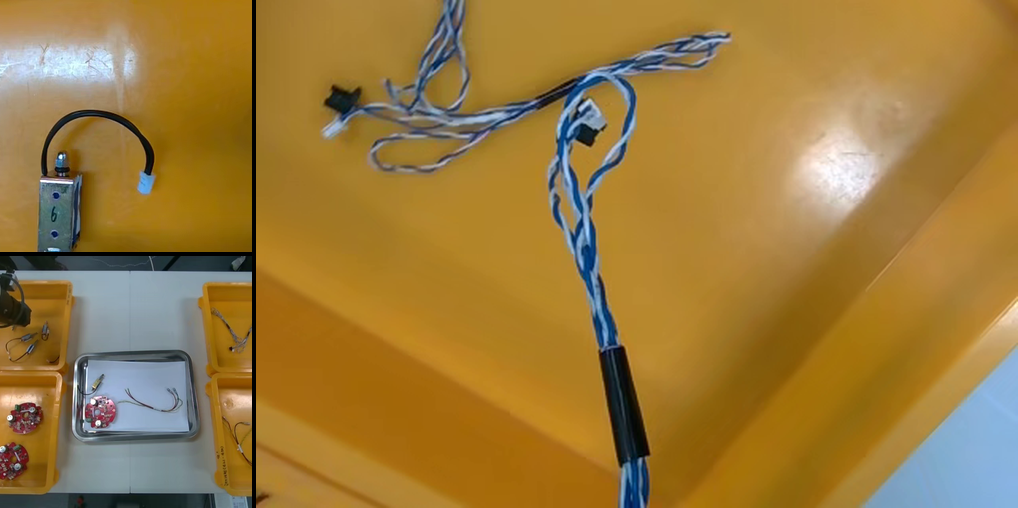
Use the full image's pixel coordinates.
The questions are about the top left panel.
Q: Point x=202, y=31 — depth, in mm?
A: Around 131 mm.
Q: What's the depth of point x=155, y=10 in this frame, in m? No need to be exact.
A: About 0.13 m from the camera.
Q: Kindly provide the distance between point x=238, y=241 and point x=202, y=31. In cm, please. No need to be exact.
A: Roughly 9 cm in a straight line.
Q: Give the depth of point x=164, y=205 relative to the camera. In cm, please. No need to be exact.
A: About 14 cm.
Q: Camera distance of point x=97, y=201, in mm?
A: Somewhere near 139 mm.
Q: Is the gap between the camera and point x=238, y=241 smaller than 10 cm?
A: No.
